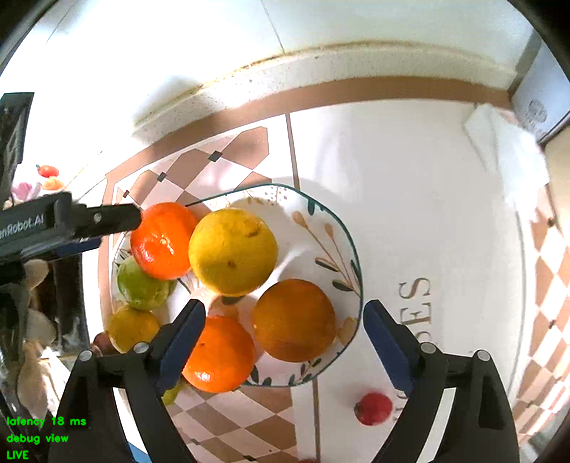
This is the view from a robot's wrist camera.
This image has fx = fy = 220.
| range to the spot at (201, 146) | 9 inches |
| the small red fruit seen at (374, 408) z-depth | 5 inches |
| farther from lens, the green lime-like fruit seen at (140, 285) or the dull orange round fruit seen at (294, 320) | the green lime-like fruit |
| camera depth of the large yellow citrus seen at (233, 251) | 5 inches |
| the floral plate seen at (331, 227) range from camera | 6 inches |
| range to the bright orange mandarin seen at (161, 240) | 6 inches |
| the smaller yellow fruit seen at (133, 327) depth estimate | 6 inches |
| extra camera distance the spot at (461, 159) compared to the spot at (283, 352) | 1 inch |
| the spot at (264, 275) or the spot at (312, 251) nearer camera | the spot at (264, 275) |
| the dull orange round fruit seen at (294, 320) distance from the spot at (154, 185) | 9 inches |
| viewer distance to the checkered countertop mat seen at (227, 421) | 7 inches |
